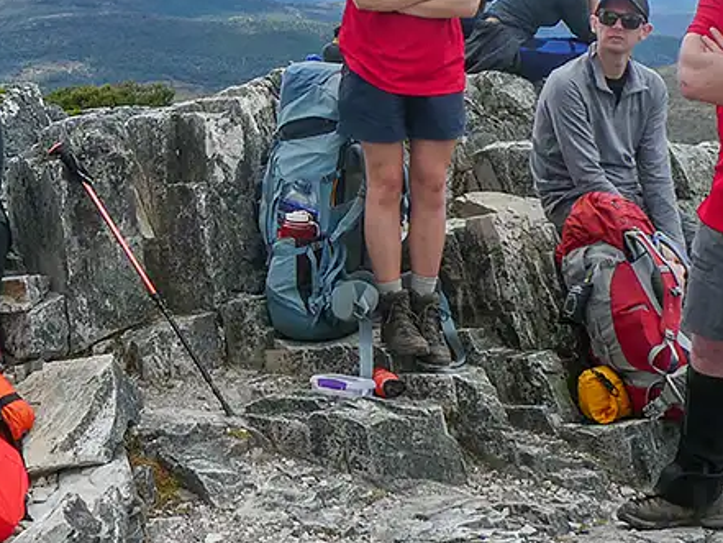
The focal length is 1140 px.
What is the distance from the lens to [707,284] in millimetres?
5761

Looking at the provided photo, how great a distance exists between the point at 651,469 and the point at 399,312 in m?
1.86

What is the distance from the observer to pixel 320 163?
834cm

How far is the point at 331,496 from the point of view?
22.4ft

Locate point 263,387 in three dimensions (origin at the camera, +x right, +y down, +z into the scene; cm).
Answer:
(-70, 82, 810)

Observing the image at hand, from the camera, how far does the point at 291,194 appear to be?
8.38 meters

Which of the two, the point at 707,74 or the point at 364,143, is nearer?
the point at 707,74

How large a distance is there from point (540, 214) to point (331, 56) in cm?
212

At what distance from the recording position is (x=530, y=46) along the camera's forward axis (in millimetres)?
11701

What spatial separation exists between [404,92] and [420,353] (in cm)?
186

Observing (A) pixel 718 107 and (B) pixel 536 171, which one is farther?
(B) pixel 536 171

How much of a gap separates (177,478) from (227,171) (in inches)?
116

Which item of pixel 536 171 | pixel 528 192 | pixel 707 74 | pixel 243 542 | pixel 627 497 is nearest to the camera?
pixel 707 74

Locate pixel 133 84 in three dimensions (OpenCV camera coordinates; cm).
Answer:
(-573, -472, 2807)

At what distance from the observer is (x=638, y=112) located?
8601mm

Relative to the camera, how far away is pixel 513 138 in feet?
37.5

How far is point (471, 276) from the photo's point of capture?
29.6 ft

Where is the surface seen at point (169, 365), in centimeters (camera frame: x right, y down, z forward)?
(-140, 69, 829)

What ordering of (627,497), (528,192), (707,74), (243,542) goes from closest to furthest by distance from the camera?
(707,74), (243,542), (627,497), (528,192)

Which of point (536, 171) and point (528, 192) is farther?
point (528, 192)

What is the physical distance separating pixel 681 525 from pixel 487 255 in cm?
297

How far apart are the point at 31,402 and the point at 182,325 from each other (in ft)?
6.19

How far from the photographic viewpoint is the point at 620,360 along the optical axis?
785cm
